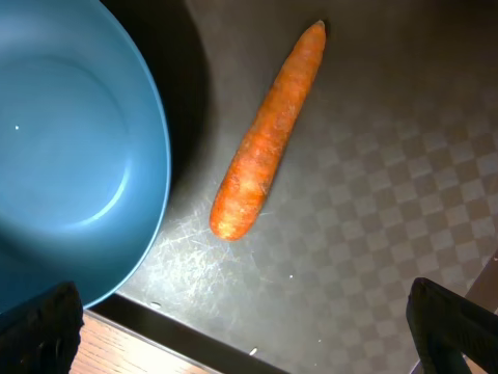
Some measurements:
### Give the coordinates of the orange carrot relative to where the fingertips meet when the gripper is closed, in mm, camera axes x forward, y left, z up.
[99, -8, 40]

